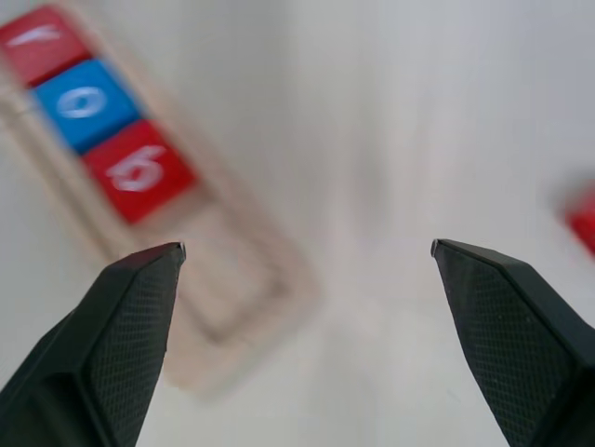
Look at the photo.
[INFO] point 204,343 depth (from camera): 5.1 inches
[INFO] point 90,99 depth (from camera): 5.7 inches
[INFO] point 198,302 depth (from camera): 5.3 inches
